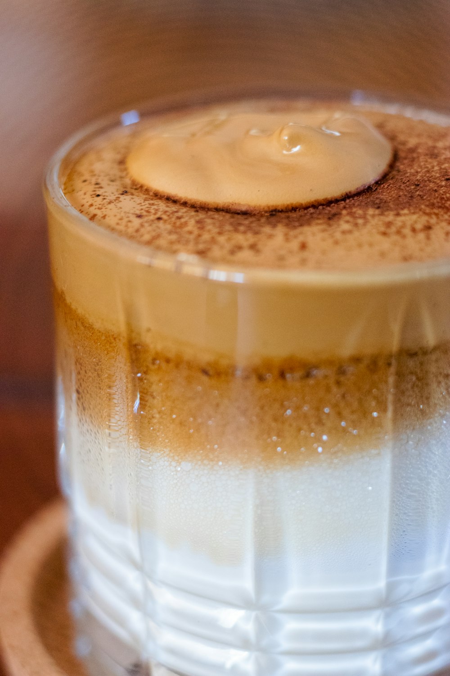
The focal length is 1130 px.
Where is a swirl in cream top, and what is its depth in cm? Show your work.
Location: (260, 158)
Edges: (127, 162), (392, 154)
Size in the image = √((392 - 127)² + (162 - 154)²) = 265 px
Actual size ≈ 4.7 cm
Distance from the camera = focal length · actual size / size in the image = 1130 · 4.7 / 265 = 20.0 cm
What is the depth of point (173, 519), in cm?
19.2
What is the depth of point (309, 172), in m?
0.195
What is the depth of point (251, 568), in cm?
19.1
